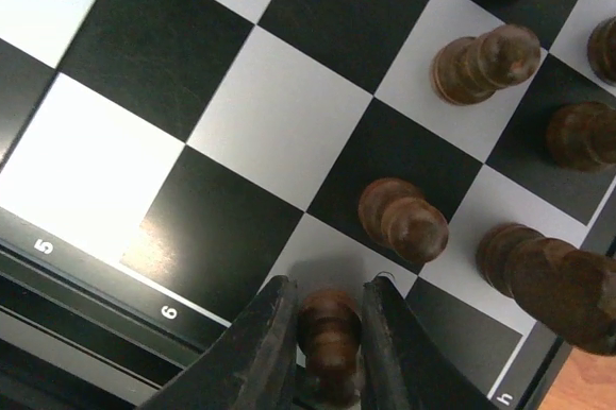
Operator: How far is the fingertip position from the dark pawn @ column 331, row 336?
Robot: 0.011 metres.
